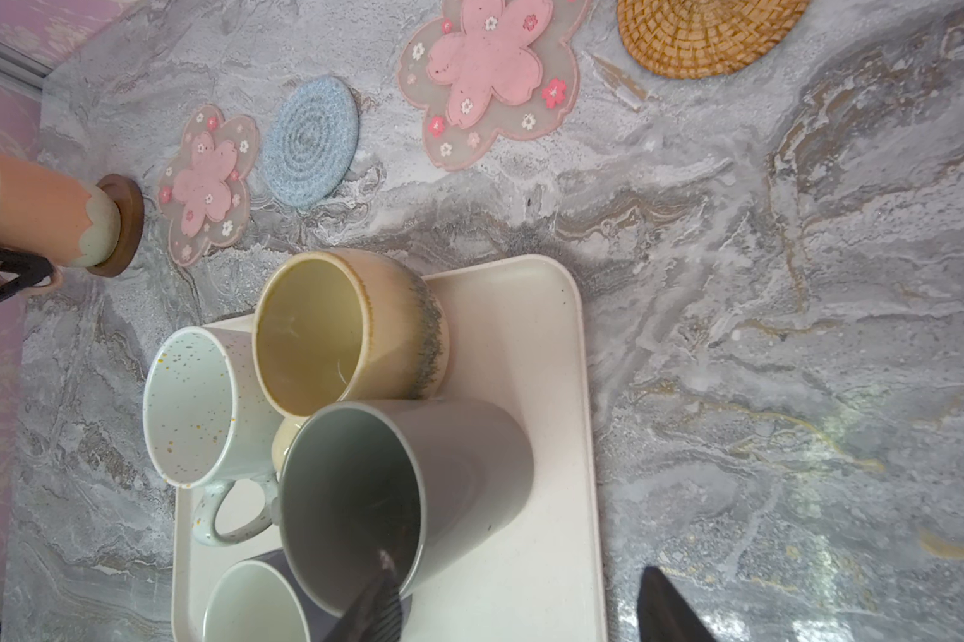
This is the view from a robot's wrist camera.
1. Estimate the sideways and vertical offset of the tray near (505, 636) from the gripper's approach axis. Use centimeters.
Left 0.4 cm, down 17.5 cm
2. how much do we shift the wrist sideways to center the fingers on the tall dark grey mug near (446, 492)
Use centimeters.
Left 2.6 cm
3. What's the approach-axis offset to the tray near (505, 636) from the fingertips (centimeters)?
9.6 cm
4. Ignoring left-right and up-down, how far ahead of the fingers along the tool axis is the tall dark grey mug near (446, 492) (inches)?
2.7 in
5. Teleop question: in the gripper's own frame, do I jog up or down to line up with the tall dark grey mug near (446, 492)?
Down
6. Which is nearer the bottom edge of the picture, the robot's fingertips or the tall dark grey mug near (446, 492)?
The robot's fingertips
